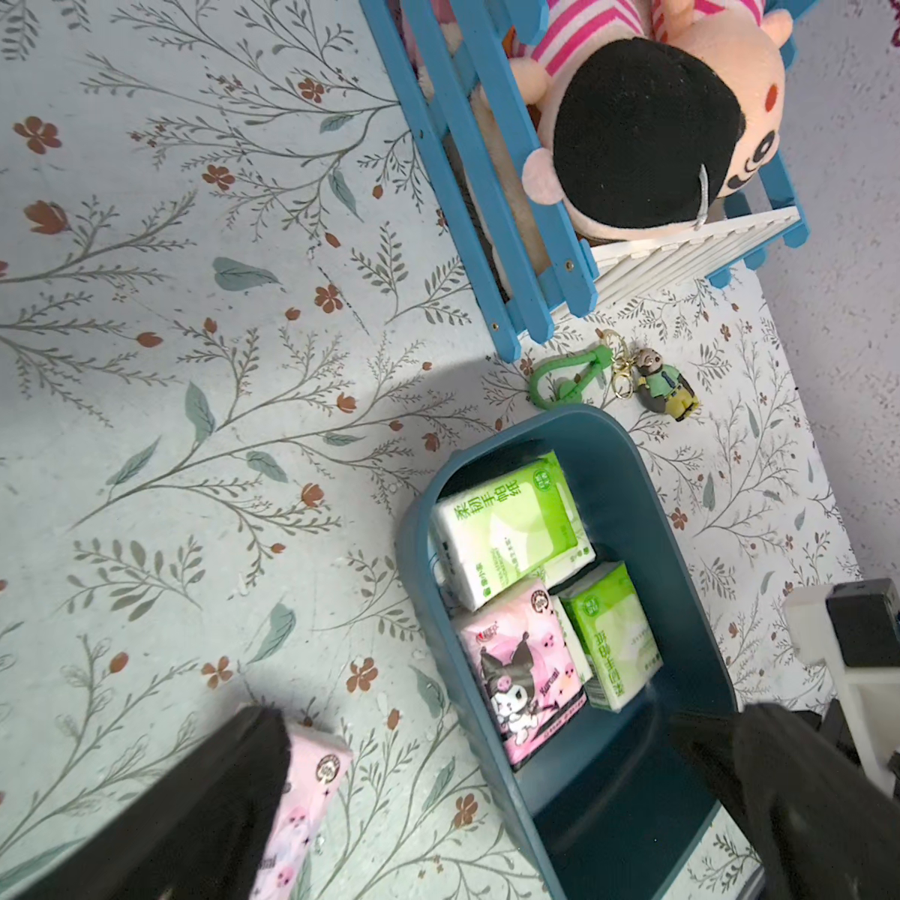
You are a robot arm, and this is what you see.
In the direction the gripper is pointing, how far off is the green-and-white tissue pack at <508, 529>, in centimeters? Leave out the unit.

16.1

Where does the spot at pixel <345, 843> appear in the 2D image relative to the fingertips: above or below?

Below

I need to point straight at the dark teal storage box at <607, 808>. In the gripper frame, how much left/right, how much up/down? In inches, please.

right 2.1 / down 9.8

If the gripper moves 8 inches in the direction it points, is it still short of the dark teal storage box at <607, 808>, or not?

Nope

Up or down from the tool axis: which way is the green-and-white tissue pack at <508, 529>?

down

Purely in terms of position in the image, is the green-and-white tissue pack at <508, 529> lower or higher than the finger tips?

Higher

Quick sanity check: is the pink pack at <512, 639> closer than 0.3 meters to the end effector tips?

Yep

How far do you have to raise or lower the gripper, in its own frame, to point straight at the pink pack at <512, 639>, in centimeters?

down 11.3

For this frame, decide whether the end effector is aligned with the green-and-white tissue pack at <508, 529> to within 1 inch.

Nope

